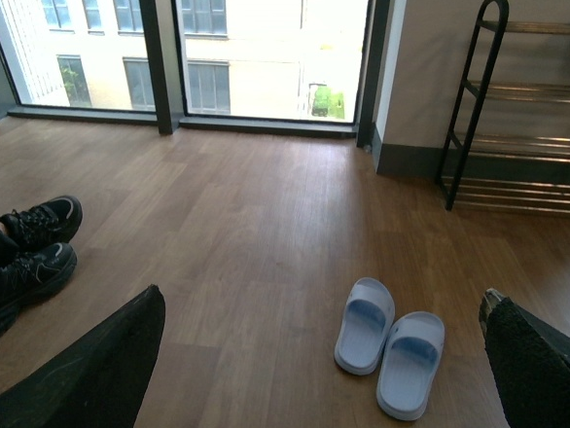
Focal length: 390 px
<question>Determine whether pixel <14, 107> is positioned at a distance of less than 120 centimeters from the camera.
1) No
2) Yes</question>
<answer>1)</answer>
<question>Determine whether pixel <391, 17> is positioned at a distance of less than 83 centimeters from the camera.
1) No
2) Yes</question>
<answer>1)</answer>
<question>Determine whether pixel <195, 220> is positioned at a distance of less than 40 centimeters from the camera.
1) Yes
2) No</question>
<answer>2)</answer>
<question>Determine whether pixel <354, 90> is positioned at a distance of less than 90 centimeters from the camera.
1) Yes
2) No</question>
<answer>2)</answer>
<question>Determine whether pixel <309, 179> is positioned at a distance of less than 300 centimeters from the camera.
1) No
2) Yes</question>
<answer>2)</answer>
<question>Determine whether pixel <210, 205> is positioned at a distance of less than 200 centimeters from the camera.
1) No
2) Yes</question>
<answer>2)</answer>
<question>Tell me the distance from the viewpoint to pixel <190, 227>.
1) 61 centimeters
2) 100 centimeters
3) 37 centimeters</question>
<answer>2)</answer>
